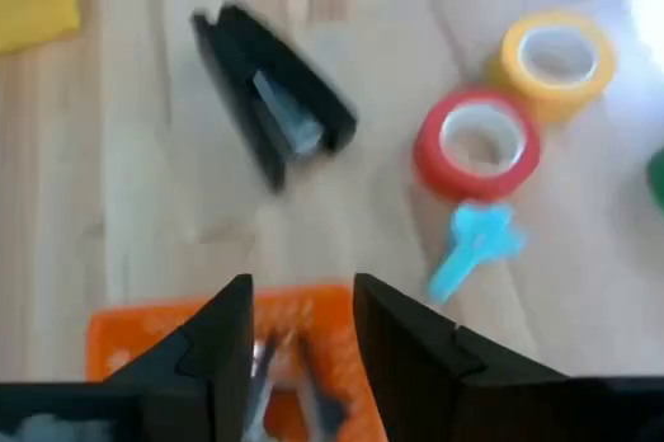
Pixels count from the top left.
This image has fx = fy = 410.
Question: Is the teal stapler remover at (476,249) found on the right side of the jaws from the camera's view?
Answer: yes

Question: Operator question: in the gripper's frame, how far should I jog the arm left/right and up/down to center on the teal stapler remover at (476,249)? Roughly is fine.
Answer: 8 cm right, 2 cm down

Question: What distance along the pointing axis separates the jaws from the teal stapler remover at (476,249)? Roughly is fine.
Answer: approx. 8 cm

